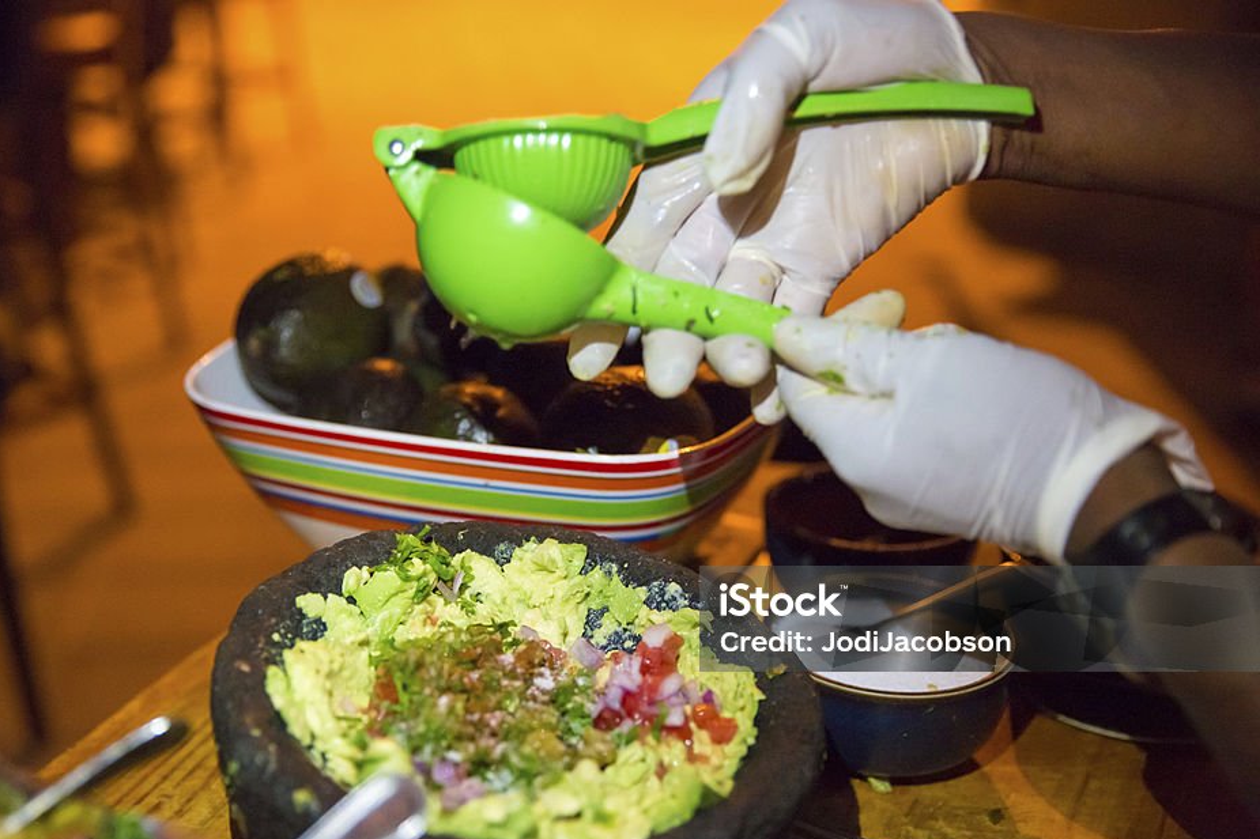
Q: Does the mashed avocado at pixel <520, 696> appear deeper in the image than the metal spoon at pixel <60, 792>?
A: Yep.
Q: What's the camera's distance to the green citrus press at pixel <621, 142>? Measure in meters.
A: Approximately 0.61 m.
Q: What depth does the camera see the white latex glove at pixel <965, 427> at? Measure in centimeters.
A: Approximately 59 cm.
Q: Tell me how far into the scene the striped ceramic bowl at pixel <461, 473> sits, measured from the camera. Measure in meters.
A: Approximately 0.75 m.
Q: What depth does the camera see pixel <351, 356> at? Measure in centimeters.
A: Approximately 82 cm.
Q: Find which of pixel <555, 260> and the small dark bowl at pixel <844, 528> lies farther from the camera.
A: The small dark bowl at pixel <844, 528>.
